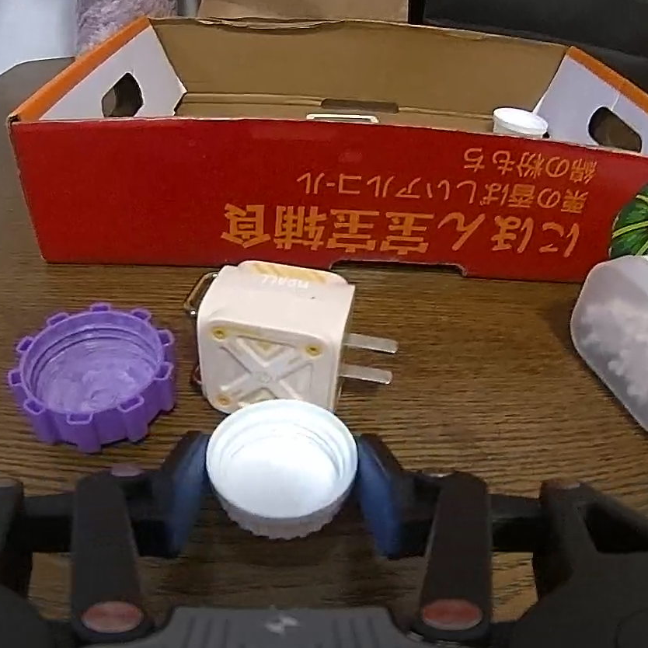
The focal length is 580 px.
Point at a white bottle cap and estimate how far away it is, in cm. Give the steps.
Position in the image: (280, 471)
Opposite edges: (282, 400), (282, 538)
Span in pixels = 538 - 400 = 138 px
True span: about 3.5 cm
Depth = focal length * true span / span in pixels = 580 * 3.5 / 138 = 14.7 cm
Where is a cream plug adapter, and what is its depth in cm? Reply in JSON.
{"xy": [276, 346], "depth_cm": 16.2}
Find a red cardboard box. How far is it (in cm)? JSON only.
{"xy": [365, 218], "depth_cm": 23.2}
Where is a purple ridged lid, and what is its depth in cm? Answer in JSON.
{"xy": [93, 376], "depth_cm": 17.5}
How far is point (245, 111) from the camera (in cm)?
41.1
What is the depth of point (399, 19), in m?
0.494
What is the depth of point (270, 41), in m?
0.398
